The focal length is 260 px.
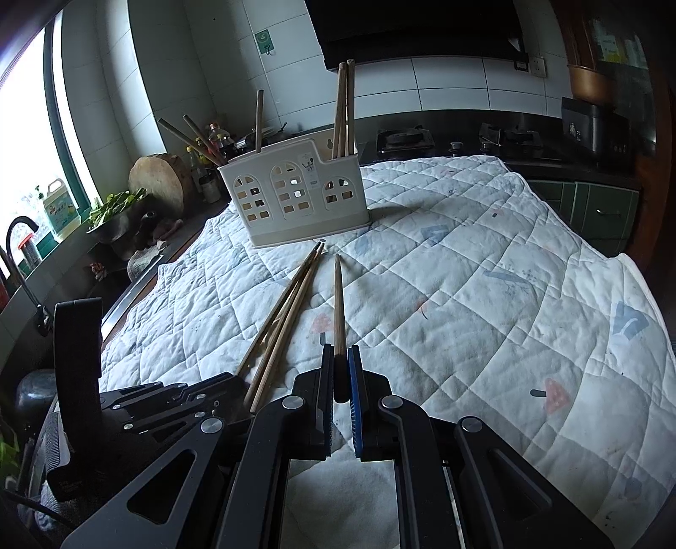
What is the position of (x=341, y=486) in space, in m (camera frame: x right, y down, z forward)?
(0.003, 0.123, 0.127)

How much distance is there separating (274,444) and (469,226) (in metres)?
0.34

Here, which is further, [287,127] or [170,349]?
[287,127]

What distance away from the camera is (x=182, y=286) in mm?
378

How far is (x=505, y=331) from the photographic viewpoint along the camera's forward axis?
182 millimetres

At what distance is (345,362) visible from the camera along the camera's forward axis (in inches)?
4.64

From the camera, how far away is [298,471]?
0.14 metres

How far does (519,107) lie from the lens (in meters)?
0.76

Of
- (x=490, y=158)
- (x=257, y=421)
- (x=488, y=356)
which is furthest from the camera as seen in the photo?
(x=490, y=158)

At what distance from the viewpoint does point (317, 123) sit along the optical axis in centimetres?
104.3

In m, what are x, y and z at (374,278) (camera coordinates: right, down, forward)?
(0.041, -0.009, 0.276)

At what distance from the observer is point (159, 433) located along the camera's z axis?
10.3 cm

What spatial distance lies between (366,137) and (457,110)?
0.45m

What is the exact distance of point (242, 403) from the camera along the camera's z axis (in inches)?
7.37

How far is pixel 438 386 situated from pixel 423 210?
286mm

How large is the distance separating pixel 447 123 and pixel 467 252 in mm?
991

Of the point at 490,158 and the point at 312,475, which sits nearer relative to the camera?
the point at 312,475

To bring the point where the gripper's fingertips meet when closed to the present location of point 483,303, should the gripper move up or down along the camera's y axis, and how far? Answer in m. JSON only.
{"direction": "up", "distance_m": 0.023}

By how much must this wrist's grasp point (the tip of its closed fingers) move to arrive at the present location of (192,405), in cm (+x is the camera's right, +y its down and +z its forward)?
(-9.4, 4.0, 0.8)

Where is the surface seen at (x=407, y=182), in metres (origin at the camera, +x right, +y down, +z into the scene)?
(0.140, -0.211, 0.476)

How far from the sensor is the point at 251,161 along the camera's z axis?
12.05 inches

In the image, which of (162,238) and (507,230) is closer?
(507,230)

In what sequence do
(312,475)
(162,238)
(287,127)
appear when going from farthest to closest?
(287,127) > (162,238) > (312,475)

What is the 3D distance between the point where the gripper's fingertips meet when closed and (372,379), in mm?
35

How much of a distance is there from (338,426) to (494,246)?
0.26m

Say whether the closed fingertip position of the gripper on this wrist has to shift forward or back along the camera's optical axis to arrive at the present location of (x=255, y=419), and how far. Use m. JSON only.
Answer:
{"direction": "back", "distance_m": 0.059}

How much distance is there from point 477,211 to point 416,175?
210 millimetres
